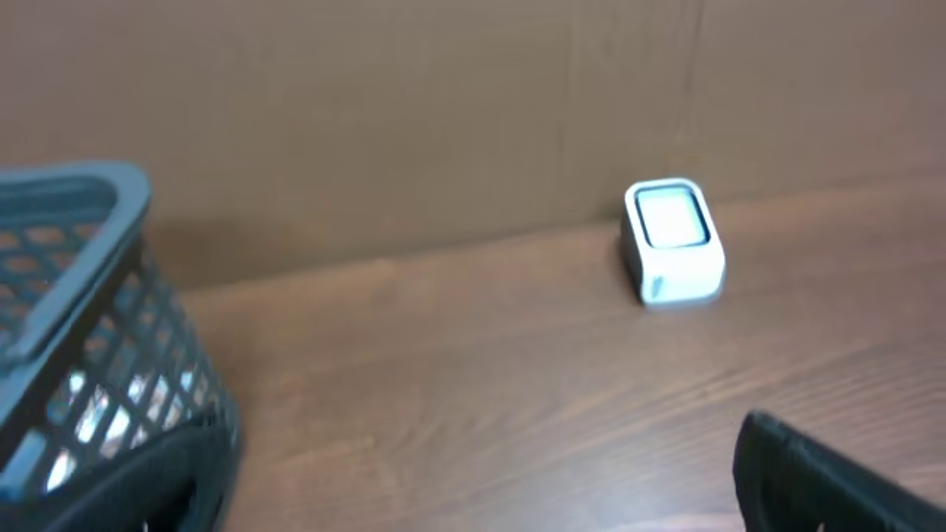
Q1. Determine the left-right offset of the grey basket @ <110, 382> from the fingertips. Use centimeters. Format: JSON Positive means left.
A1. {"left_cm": 21.3}

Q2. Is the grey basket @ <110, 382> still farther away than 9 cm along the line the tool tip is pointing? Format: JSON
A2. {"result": true}

